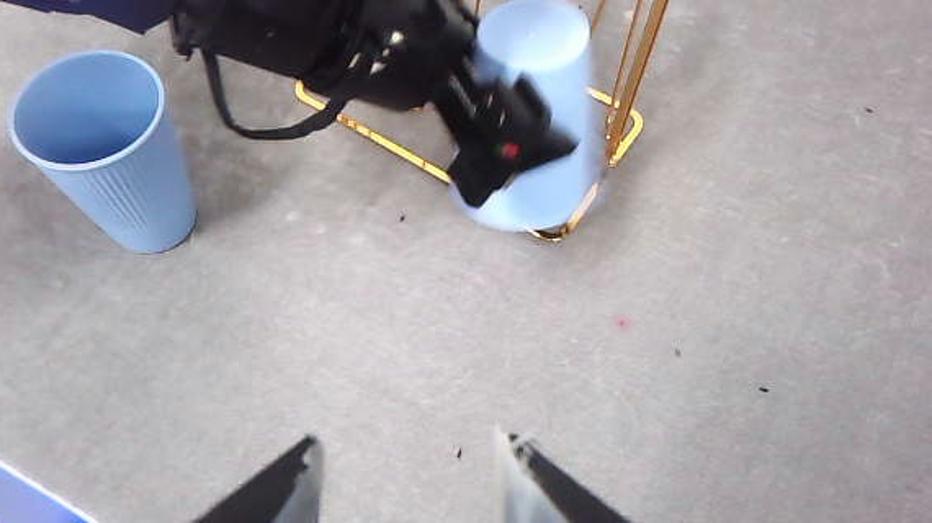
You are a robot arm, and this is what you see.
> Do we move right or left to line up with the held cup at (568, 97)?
Easy: right.
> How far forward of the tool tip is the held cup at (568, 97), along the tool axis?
Approx. 0.247 metres.
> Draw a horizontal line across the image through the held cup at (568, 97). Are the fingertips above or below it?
The fingertips appear below the held cup at (568, 97) in the image.
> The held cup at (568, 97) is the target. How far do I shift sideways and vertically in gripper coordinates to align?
It's 0.070 metres to the right and 0.041 metres up.
